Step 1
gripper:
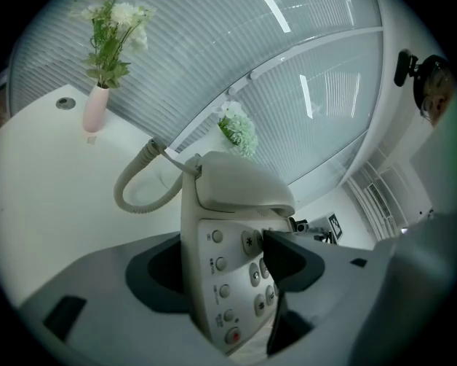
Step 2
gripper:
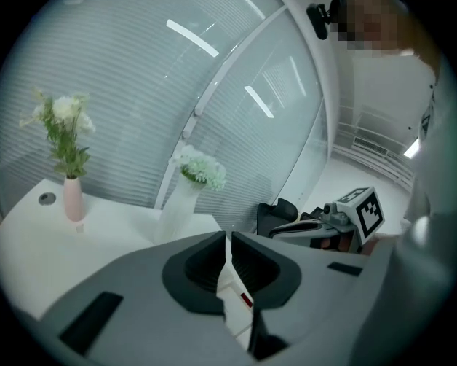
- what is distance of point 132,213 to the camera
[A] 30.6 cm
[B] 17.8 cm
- A
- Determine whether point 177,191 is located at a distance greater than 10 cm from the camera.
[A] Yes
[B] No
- A
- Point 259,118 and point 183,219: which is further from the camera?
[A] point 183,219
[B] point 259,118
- B
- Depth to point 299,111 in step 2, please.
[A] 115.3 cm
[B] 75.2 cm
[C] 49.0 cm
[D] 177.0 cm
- B
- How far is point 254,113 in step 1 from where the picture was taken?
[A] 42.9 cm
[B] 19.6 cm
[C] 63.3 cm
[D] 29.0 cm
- A
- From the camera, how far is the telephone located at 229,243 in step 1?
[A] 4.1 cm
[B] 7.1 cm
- B
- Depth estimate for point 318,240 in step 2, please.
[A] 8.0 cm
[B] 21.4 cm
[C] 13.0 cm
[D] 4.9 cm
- C
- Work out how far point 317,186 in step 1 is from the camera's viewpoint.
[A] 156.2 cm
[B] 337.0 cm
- A
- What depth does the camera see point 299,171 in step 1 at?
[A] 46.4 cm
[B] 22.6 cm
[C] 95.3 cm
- C
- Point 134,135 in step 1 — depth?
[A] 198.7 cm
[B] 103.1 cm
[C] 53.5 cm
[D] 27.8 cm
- D
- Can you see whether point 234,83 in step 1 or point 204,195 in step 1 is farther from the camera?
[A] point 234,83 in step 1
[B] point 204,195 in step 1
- A
